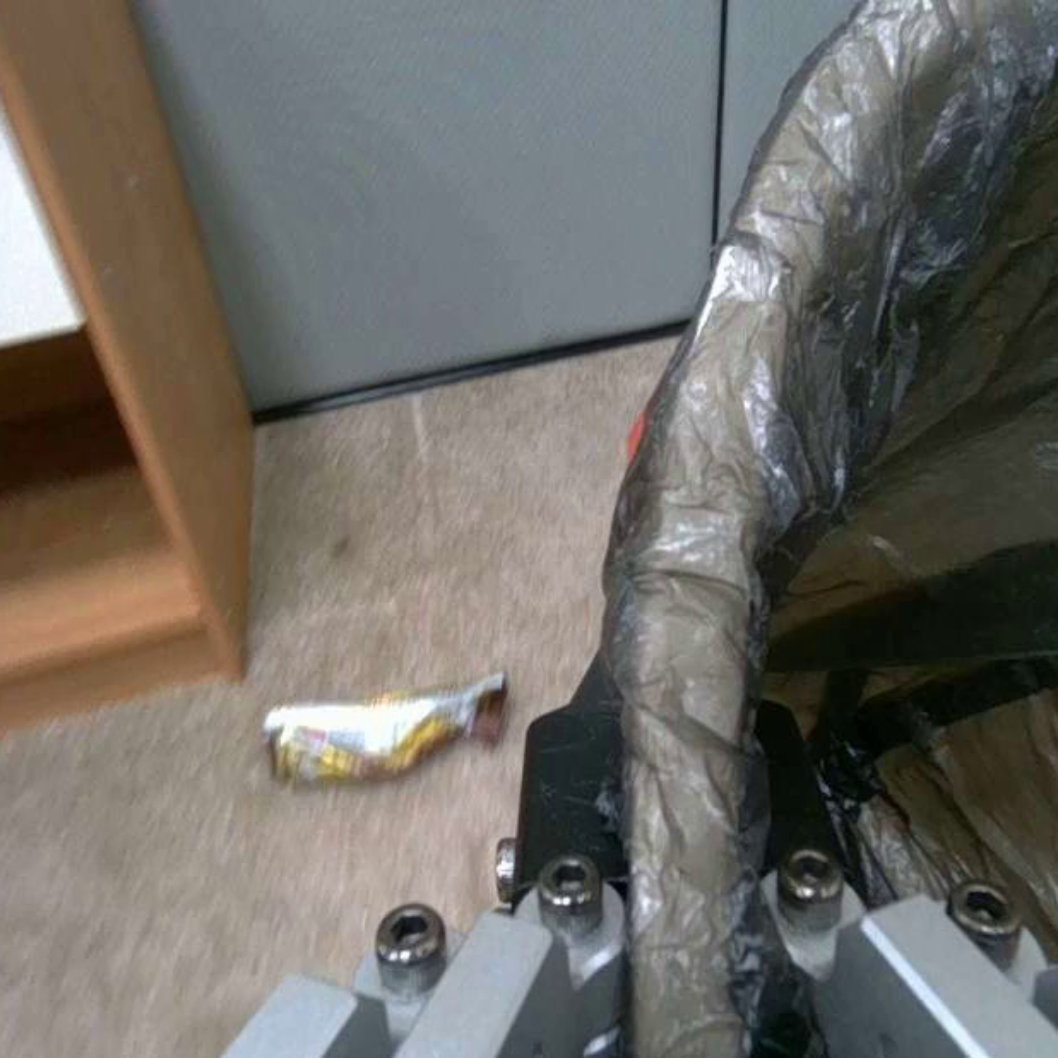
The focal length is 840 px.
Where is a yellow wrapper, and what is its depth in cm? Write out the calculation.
Position in the image: (379, 730)
Opposite edges: (269, 752), (503, 717)
Apparent size = sqrt((503 - 269)^2 + (752 - 717)^2) = 237 px
Real size ≈ 20.5 cm
Depth = focal length * real size / apparent size = 840 * 20.5 / 237 = 72.7 cm
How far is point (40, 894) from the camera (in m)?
0.687
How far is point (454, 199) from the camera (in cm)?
90.8
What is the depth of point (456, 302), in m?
0.995
